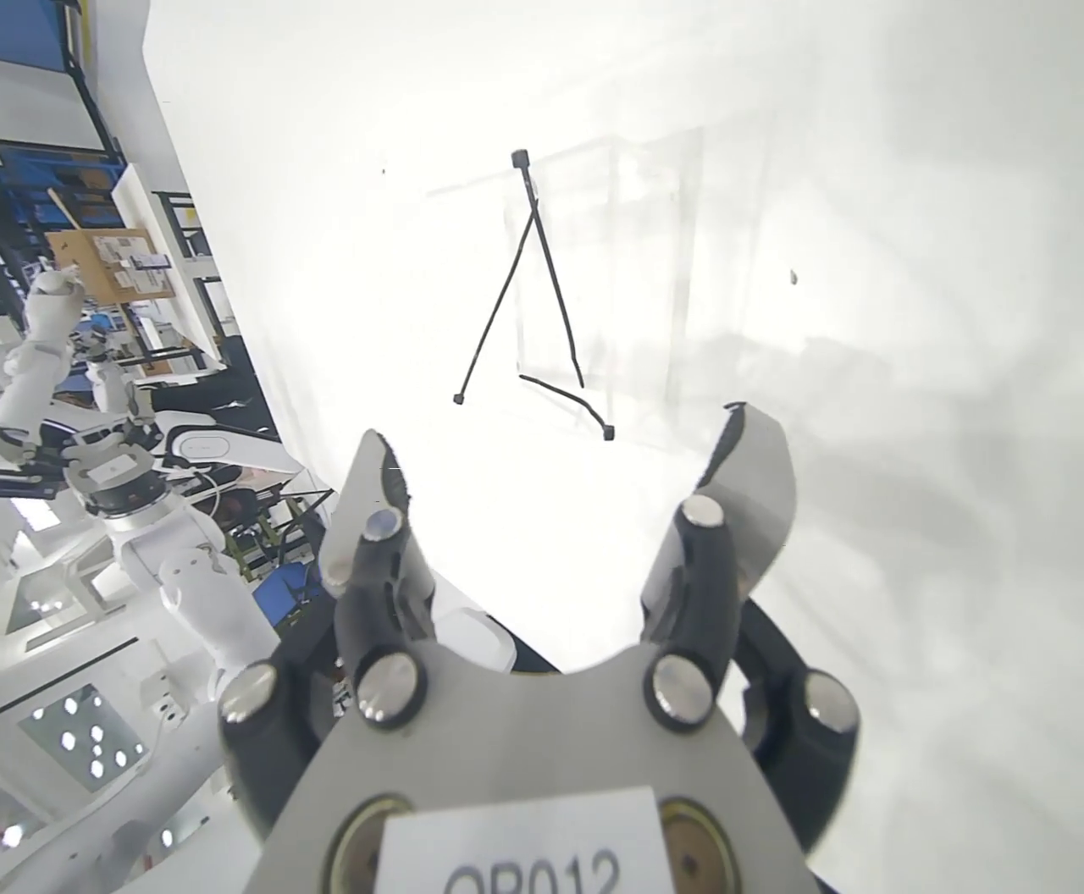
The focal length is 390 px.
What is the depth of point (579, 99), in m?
0.144
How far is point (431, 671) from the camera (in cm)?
6.1
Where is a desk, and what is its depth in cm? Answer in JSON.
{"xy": [847, 212], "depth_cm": 10.7}
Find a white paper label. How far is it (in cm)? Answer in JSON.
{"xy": [517, 847], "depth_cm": 4.3}
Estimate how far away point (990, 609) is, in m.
0.114
